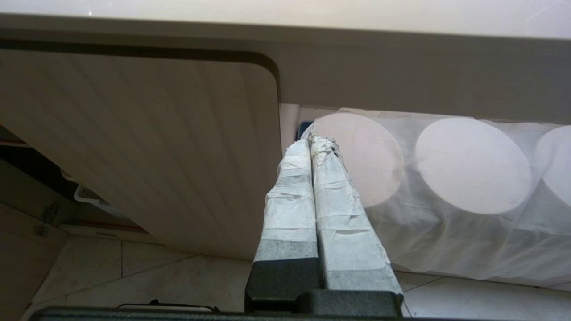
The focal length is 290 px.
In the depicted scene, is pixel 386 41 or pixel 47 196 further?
pixel 47 196

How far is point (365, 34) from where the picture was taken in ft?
0.723

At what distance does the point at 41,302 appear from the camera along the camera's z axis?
3.013 feet

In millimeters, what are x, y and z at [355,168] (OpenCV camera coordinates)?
(156, 12, 630)

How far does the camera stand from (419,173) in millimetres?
612

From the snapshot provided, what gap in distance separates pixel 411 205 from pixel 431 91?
391 mm

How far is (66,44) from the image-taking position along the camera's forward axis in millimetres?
263

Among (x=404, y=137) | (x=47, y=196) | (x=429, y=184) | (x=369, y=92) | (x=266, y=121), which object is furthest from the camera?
(x=47, y=196)

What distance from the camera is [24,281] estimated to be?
2.856 feet

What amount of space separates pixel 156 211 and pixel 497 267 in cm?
85.7

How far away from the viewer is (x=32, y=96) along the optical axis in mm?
328

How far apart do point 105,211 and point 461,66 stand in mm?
1102

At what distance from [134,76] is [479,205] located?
0.660m

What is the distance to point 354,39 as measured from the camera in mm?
224

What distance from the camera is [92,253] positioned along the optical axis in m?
1.008

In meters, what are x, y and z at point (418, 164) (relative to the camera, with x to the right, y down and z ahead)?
(0.293, 0.003, 0.619)

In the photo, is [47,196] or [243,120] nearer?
[243,120]
